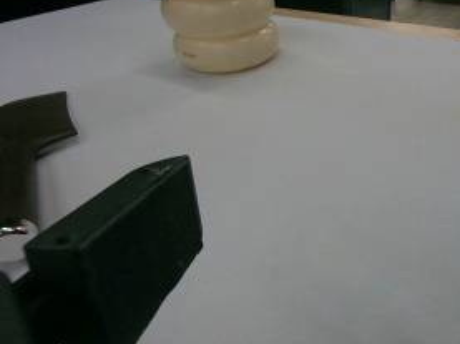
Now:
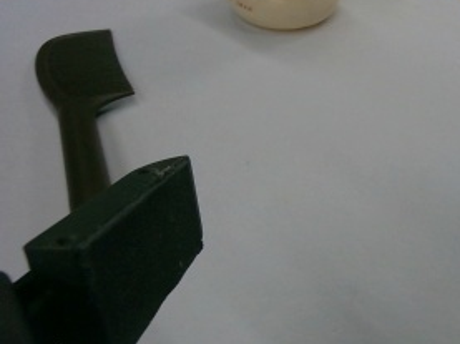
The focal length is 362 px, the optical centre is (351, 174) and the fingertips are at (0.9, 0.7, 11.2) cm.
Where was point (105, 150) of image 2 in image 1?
[40, 185]
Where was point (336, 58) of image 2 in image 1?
[275, 87]
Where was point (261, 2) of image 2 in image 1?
[204, 49]
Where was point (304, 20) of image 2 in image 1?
[246, 61]
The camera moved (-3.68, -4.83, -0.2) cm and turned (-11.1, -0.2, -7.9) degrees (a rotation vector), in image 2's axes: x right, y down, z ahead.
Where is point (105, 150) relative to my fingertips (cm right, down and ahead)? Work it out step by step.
Same point in image 1: (40, 185)
Lens distortion: small
Without the rotation = (40, 185) rotated by (11.1, 0.2, 7.9) degrees = (41, 71)
Parallax in y = 71 - 150 = -79 px
Pixels from centre = 71 - 174 = -103 px
Depth = (focal length * move down - pixels from centre * move ahead) / parallax = (362 * (-4.83) - (-103) * (-0.2)) / (-79) = (-1748.46 - 20.6) / (-79) = -1769.06 / (-79) = 22.4 cm
Right of the camera: about -15.4 cm
Down from the camera: about -1.5 cm
From the fingertips = (right, down, depth) - fingertips = (-15.4, -1.5, 22.4) - (0.9, 0.7, 11.2) = (-16.3, -2.2, 11.2) cm
Would closing now pinch that exact spot? no
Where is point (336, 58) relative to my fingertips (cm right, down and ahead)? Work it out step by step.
Same point in image 1: (275, 87)
Lens distortion: small
Without the rotation = (275, 87) rotated by (11.1, 0.2, 7.9) degrees = (290, -2)
Parallax in y = -2 - 58 = -60 px
Pixels from centre = -2 - 174 = -176 px
Depth = (focal length * move down - pixels from centre * move ahead) / parallax = (362 * (-4.83) - (-176) * (-0.2)) / (-60) = (-1748.46 - 35.2) / (-60) = -1783.66 / (-60) = 29.7 cm
Right of the camera = (x - centre x) * depth / focal length = (336 - 351) * 29.7 / 362 = -1.2 cm
Down from the camera = (y - centre y) * depth / focal length = (58 - 174) * 29.7 / 362 = -9.5 cm
From the fingertips = (right, down, depth) - fingertips = (-1.2, -9.5, 29.7) - (0.9, 0.7, 11.2) = (-2.1, -10.2, 18.5) cm
Would closing now pinch that exact spot? no
